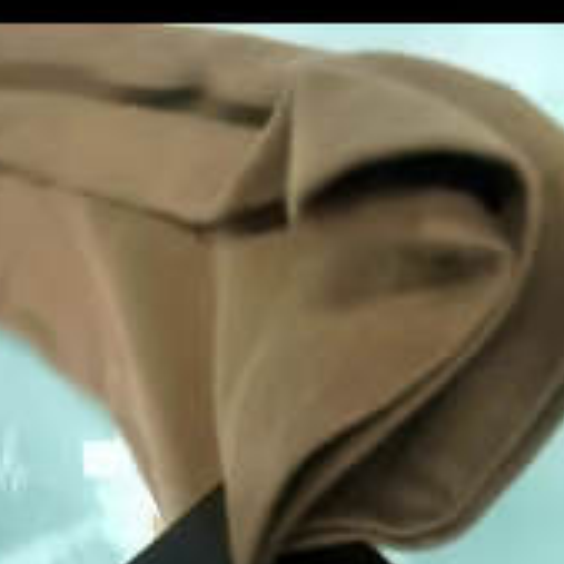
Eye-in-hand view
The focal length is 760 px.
Q1. what depth is the spot at pixel (548, 472) at
Give it in centimeters. Reply in plain English.
A1. I'd say 26.7 centimeters.

Q2. What's the camera depth reading for the spot at pixel (48, 455) (centimeters)? Reply in plain English.
A2. The depth is 44.2 centimeters.

Q3. For this photo, is the spot at pixel (45, 455) or the spot at pixel (562, 498) closer to the camera? Reply in plain English.
A3. Should be the spot at pixel (562, 498).

Q4. What is the distance between the spot at pixel (548, 472) and the spot at pixel (48, 455), measured point to point (centimeters)? Reply in plain English.
A4. My estimate is 29.3 centimeters.

Q5. What's the camera's distance to the spot at pixel (135, 538) (centimeters)? Reply in plain English.
A5. Its depth is about 41.1 centimeters.

